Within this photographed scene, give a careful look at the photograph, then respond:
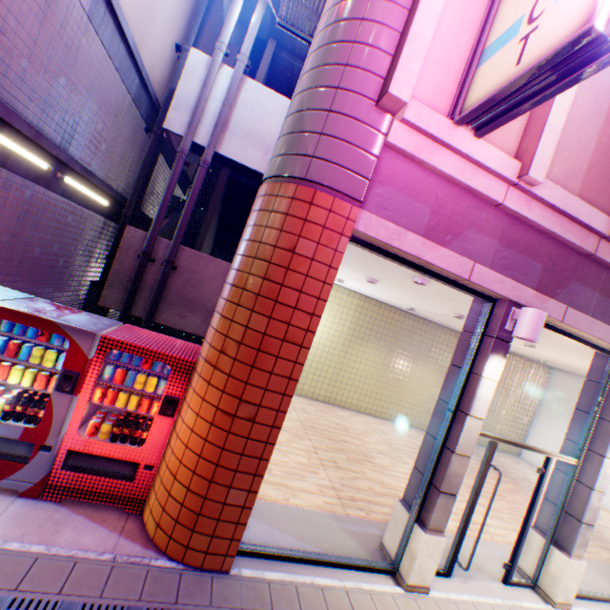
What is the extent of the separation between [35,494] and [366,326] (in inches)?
397

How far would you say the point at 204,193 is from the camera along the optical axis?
56.0ft

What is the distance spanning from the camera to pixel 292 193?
349 cm

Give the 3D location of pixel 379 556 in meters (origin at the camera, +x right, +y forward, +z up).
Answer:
(1.14, 4.66, -3.83)

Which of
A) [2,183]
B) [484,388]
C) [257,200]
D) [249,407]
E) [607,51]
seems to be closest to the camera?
[607,51]

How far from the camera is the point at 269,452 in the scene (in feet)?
11.5

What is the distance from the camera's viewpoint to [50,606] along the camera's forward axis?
8.66ft

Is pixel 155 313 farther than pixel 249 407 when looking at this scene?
Yes

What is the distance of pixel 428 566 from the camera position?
13.9ft

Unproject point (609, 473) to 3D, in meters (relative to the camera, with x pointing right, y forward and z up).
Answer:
(5.02, 5.02, -2.77)

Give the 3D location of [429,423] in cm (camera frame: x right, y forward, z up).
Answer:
(196, 481, -187)

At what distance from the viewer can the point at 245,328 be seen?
11.4 ft

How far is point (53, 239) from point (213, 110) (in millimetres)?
4777

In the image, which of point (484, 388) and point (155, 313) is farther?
point (155, 313)

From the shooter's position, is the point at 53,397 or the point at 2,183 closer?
the point at 53,397

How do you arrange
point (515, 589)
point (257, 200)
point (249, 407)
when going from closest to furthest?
point (249, 407) → point (257, 200) → point (515, 589)

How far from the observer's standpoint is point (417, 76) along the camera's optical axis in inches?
141

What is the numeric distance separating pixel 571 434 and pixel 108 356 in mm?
7617

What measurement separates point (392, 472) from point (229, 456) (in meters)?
5.87

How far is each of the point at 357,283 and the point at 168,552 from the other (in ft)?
24.5

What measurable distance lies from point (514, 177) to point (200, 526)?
5588 mm

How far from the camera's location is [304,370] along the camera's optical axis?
11430 mm

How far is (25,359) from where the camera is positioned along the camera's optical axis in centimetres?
354
